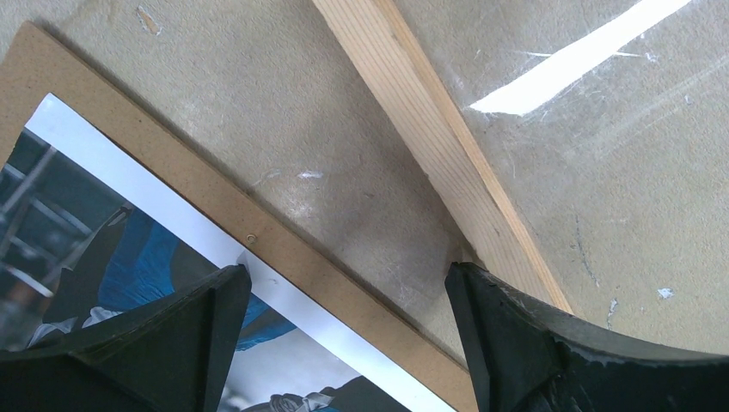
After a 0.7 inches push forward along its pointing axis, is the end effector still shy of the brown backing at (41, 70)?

Yes.

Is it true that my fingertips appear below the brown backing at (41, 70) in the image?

Yes.

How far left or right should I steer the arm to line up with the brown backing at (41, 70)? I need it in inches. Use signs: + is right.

-4.1

